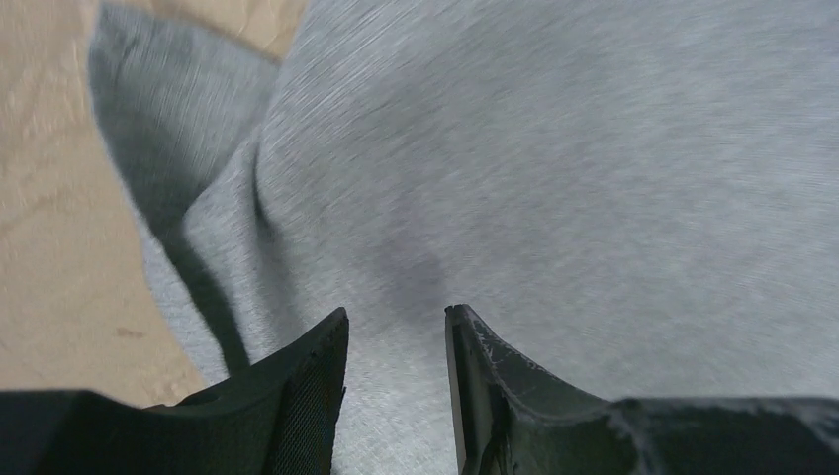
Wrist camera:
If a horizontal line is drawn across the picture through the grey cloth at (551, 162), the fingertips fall below it.
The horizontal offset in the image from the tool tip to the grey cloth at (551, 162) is 0.054 m right.
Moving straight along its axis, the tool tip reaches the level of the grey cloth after 0.045 m.
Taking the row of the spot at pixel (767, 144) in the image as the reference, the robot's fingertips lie below it.
